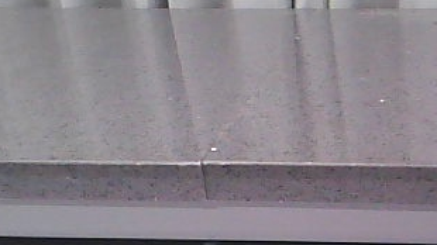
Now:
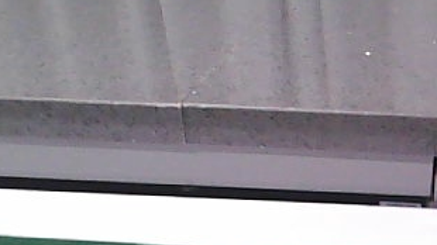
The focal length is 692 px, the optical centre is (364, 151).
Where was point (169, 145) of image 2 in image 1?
[191, 202]
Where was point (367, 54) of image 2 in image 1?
[381, 101]
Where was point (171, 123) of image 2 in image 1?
[192, 181]
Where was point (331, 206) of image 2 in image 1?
out of view
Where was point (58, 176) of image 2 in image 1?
[83, 235]
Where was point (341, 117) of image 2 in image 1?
[358, 170]
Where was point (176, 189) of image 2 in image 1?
[198, 244]
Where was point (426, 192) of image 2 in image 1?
out of view
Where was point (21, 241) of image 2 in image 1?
out of view
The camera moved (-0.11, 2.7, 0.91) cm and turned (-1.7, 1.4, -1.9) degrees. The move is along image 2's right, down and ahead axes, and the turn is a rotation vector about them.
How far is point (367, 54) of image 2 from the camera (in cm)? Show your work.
Same point in image 1: (381, 101)
Lens distortion: small
Without the rotation = (381, 101) rotated by (1.7, -1.4, 1.9) degrees = (366, 81)
Disparity in y = 81 - 54 = 27 px
Pixels from centre = 81 - 151 = -70 px
Depth = (focal length * move down - pixels from centre * move ahead) / disparity = (692 * 2.7 - (-70) * 0.91) / 27 = (1868.4 - (-63.7)) / 27 = 1932.1 / 27 = 71.6 cm
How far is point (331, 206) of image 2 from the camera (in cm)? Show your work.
Same point in image 1: out of view, so can't triangulate
Depth by eye ≈ 62.9 cm
